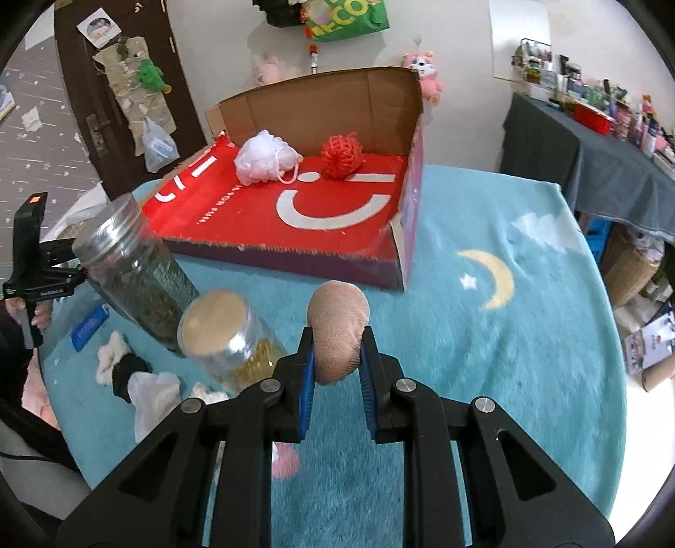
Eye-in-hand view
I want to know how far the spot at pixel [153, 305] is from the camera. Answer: About 14.3 cm
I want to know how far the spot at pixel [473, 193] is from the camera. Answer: About 27.7 cm
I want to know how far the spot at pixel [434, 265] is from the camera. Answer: About 20.9 cm
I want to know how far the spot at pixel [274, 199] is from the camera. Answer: About 32.0 cm
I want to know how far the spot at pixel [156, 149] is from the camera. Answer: About 105.5 cm
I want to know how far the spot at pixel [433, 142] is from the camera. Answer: About 109.4 cm
